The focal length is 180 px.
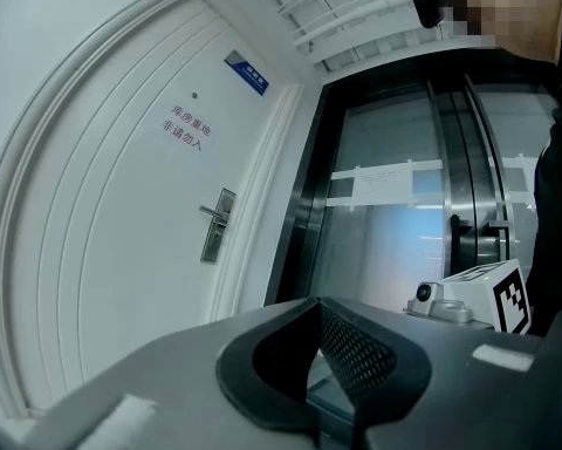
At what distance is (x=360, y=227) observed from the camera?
2.749 ft

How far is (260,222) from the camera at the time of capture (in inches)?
35.27

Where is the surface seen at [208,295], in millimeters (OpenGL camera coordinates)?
(-320, -307, -747)

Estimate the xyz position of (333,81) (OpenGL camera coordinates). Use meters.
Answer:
(0.420, 1.313, -1.271)

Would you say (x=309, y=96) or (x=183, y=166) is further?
(x=309, y=96)

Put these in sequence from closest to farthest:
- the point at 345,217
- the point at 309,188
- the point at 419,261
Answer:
the point at 419,261 → the point at 345,217 → the point at 309,188

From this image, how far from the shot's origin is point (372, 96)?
1.082m

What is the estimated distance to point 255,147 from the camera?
902 mm

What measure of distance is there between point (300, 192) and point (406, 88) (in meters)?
1.185

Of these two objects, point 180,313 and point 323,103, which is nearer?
point 180,313

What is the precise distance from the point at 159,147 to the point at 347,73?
63.56 inches

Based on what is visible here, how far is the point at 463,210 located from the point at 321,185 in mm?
808

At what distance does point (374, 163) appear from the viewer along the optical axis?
896 mm

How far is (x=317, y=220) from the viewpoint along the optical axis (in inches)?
40.02

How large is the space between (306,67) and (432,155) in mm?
1231

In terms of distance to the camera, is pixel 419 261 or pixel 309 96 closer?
pixel 419 261

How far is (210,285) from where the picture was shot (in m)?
0.752

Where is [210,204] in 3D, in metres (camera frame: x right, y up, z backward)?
(-0.304, 0.085, -0.751)

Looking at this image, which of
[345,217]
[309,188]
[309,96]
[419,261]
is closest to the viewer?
[419,261]

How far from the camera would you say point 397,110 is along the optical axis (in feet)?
2.949

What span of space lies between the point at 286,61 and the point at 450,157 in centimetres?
126.0

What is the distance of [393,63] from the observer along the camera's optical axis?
92.5cm

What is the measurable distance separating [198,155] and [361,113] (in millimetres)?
1169
